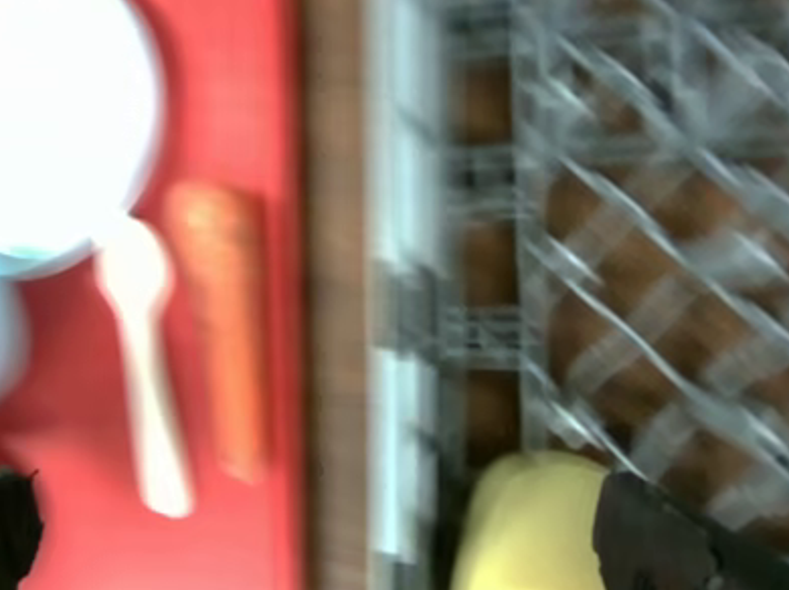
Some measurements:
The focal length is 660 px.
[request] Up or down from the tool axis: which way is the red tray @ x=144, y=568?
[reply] down
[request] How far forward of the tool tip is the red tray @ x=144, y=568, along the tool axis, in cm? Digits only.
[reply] 17.5
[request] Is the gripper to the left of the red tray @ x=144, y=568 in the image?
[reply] no
